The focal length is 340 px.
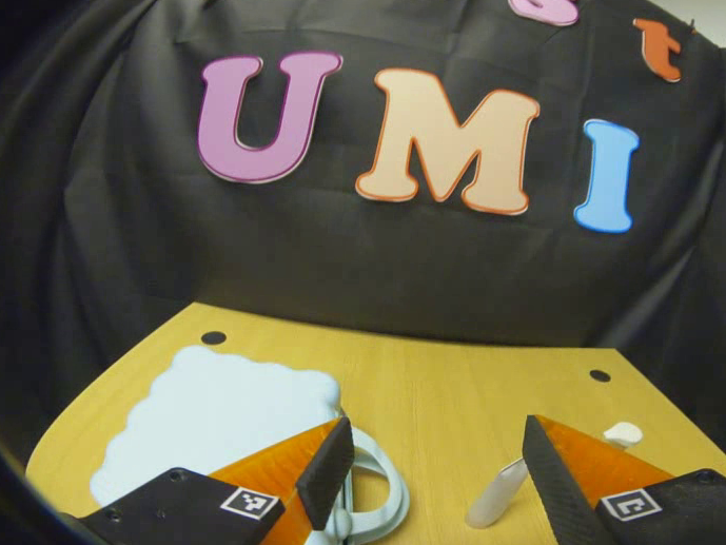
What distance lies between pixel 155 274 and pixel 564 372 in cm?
98.3

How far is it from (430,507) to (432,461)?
82mm

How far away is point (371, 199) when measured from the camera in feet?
1.962

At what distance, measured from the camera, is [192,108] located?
57.4 cm

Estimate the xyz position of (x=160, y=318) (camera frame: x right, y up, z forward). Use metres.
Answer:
(-0.564, -0.135, 0.797)

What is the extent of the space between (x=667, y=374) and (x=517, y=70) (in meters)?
0.878

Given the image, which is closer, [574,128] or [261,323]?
[574,128]

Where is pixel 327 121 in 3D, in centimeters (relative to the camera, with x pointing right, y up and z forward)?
(-7.9, 30.7, 55.8)

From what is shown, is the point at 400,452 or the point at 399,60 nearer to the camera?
the point at 400,452

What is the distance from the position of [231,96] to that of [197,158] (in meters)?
0.157

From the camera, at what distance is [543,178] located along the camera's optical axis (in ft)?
1.827

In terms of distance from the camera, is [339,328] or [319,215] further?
[339,328]

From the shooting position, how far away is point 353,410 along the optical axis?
463mm

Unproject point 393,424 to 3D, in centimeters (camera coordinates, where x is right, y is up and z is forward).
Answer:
(3.3, -24.5, 43.6)

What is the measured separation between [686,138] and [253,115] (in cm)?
97.9

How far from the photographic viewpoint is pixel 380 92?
1.739 feet

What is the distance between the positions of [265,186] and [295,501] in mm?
617

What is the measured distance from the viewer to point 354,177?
58.7 cm

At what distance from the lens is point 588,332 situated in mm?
653

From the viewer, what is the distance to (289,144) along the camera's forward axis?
568 mm

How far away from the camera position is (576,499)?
60 mm
